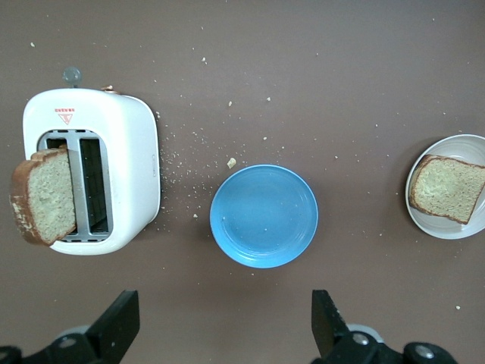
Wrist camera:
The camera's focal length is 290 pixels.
Identify the toaster and give its position relative to the camera as x, y, z in centimeters, using the axes x right, y down, z forward.
=> (-15.8, -3.4, 37.7)
